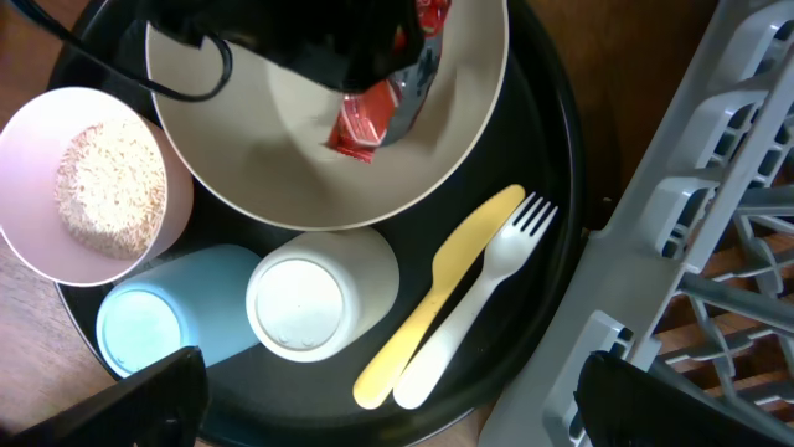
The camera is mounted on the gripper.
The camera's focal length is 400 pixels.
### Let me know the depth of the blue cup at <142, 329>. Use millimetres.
202 mm.

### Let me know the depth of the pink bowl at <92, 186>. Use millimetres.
275 mm.

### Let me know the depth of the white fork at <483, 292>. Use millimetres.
254 mm.

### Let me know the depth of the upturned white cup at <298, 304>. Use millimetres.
191 mm.

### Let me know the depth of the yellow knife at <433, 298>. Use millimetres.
262 mm.

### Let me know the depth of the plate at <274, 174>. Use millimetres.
265 mm.

